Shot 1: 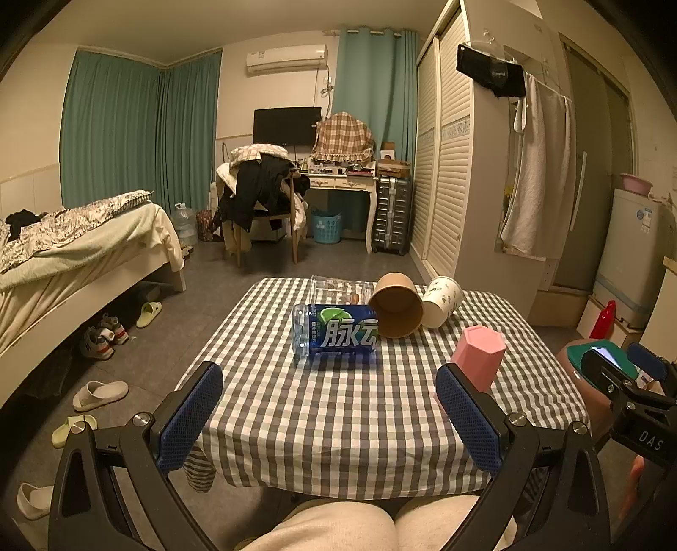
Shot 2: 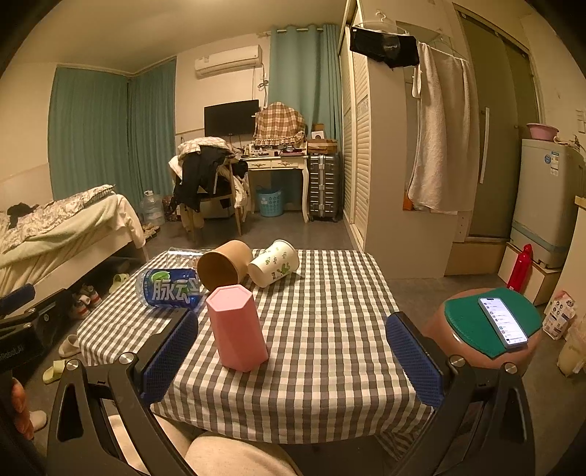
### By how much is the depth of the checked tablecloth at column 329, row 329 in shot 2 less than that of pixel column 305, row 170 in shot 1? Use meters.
1.89 m

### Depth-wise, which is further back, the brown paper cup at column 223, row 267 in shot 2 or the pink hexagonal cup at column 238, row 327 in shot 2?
the brown paper cup

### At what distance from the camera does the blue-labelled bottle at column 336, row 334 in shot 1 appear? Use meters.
0.32 m

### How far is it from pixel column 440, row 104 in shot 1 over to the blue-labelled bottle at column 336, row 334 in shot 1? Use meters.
2.01 m

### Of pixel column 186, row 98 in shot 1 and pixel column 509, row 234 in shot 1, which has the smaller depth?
pixel column 509, row 234 in shot 1

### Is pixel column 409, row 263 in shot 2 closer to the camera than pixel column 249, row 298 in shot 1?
no

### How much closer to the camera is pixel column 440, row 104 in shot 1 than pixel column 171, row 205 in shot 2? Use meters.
0.49 m

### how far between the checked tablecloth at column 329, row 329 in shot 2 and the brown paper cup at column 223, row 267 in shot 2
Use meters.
0.24 m

